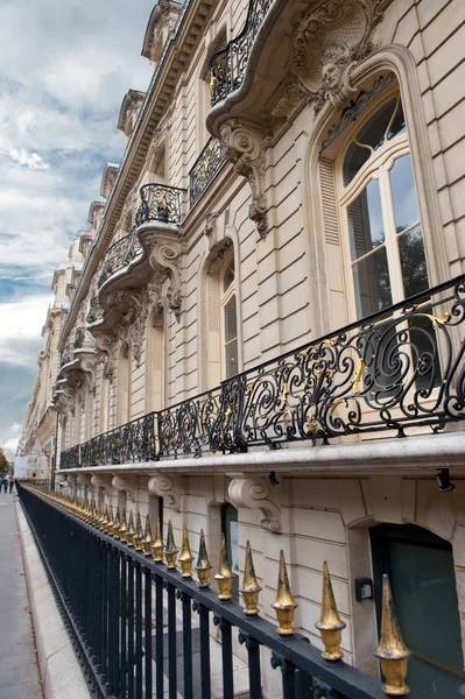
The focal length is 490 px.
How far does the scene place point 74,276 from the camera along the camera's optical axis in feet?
159

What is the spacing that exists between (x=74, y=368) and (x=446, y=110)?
2504 cm

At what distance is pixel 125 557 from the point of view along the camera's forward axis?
2.88m

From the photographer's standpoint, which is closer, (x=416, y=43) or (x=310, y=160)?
(x=416, y=43)

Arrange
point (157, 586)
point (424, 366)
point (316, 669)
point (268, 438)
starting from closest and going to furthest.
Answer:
1. point (316, 669)
2. point (157, 586)
3. point (424, 366)
4. point (268, 438)

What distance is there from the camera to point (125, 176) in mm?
18172

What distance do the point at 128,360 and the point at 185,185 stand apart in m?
7.91

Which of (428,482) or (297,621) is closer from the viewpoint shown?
(428,482)

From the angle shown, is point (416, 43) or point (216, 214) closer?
point (416, 43)

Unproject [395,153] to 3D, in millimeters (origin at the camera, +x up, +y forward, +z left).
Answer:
(2309, 5766, -1919)

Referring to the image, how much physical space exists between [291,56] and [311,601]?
7.34 meters

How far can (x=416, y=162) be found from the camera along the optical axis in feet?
16.5

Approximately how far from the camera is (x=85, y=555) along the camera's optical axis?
4113 mm

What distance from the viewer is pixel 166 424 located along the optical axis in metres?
10.1

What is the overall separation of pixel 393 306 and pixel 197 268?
770cm

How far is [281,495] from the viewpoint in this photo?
21.2 ft

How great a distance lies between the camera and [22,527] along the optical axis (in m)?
17.0

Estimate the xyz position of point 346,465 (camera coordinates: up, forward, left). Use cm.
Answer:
(-100, 421, -98)

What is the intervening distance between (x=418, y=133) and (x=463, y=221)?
3.95 feet

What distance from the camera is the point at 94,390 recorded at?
23891 millimetres

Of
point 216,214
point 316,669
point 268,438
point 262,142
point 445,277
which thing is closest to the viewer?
point 316,669

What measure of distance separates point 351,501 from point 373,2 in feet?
19.1

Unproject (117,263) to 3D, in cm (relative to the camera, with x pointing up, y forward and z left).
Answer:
(268, 1536, 361)
